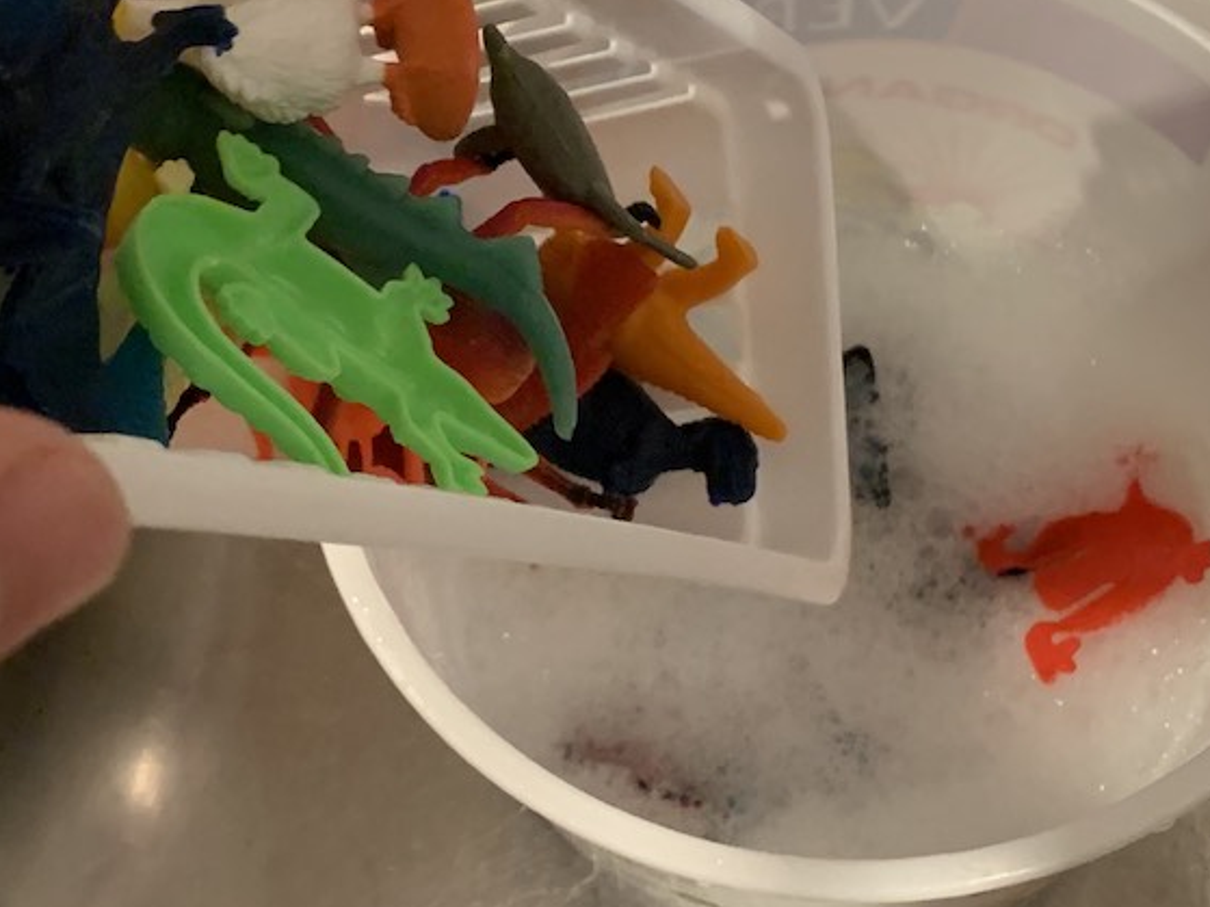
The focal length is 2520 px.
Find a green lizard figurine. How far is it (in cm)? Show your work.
Position in the image: (369, 219)
Edges: (156, 94), (568, 345)
Size in pixels = √((568 − 156)² + (345 − 94)²) = 482 px
Real size ≈ 4.8 cm
Depth = focal length × real size ÷ size in pixels = 2520 × 4.8 ÷ 482 = 25.1 cm
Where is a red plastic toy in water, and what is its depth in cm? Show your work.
Position in the image: (1098, 570)
Edges: (1037, 598), (1193, 527)
Size in pixels = √((1193 − 1037)² + (598 − 527)²) = 171 px
Real size ≈ 2.3 cm
Depth = focal length × real size ÷ size in pixels = 2520 × 2.3 ÷ 171 = 33.9 cm
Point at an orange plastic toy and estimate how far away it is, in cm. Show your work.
Position in the image: (676, 338)
Edges: (656, 169), (711, 412)
Size in pixels = √((711 − 656)² + (412 − 169)²) = 249 px
Real size ≈ 2.8 cm
Depth = focal length × real size ÷ size in pixels = 2520 × 2.8 ÷ 249 = 28.3 cm
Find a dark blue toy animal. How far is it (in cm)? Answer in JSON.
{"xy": [14, 98], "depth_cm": 21.8}
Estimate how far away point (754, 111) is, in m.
0.309
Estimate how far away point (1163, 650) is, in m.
0.330
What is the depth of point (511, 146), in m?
0.274
